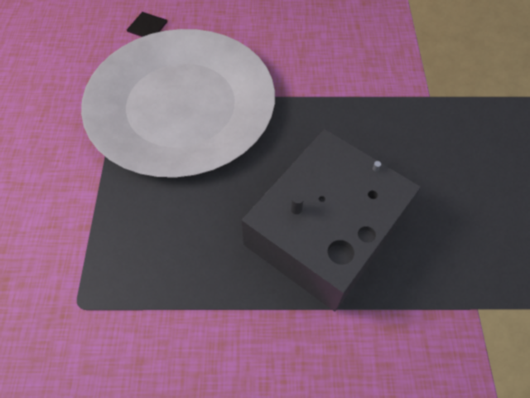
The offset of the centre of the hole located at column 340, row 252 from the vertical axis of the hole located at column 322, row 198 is 6.3 cm.
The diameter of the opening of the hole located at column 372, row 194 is 1.1 cm.
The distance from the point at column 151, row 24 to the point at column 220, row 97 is 18.6 cm.
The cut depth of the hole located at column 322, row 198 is 0.5 cm.
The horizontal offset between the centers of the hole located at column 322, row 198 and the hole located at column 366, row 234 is 6.0 cm.
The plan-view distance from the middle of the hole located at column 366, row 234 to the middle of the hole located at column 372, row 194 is 4.8 cm.
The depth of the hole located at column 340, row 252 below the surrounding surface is 1.3 cm.
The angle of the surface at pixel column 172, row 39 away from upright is 74°.
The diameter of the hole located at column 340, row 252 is 2.7 cm.
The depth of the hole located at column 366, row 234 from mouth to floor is 0.8 cm.
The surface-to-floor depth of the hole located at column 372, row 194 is 1.6 cm.
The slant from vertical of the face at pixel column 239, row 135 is 74°.
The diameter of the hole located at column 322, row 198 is 0.8 cm.
